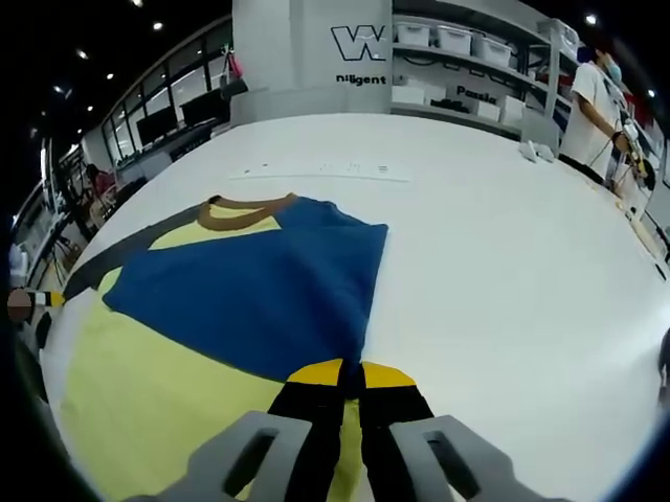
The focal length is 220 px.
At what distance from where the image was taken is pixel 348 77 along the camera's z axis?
1.74 meters

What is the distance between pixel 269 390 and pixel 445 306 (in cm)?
12.9

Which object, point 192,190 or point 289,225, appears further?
point 192,190

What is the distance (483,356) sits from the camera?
116 mm

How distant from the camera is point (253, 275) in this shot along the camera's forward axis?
164 mm

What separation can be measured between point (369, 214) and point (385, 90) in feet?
7.81

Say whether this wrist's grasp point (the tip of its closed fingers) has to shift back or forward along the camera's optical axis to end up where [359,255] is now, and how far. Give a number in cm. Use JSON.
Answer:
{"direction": "forward", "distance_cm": 4.5}

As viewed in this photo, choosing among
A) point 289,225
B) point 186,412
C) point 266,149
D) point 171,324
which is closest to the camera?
point 186,412

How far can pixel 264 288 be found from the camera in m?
0.15

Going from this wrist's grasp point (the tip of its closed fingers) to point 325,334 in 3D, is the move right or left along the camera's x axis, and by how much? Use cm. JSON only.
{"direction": "left", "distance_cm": 2.5}

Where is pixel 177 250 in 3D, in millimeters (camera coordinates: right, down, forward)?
(-185, -13, 189)

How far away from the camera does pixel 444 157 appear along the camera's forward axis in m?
0.35

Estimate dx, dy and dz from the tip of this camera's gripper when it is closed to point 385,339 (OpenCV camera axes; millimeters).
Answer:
(13, -6, 5)

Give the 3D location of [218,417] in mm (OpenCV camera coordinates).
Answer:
(-78, 95, 92)

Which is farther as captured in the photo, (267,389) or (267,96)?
(267,96)

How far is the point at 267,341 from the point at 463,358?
4.95 inches

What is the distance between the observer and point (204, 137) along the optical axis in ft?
5.31

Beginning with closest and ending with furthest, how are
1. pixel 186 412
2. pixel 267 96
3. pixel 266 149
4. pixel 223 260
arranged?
pixel 186 412 < pixel 223 260 < pixel 266 149 < pixel 267 96

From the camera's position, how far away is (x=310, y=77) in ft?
5.76

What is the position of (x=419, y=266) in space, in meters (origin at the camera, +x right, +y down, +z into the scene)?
(0.058, 0.003, 0.173)

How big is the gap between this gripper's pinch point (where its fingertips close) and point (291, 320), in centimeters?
5.1

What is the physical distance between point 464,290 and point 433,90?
2.15m

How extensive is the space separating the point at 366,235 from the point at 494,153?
0.49 meters

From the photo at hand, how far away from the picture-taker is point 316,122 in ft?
1.96

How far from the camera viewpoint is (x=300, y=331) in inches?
5.20

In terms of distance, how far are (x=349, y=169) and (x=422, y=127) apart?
420 mm

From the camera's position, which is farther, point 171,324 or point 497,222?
point 497,222
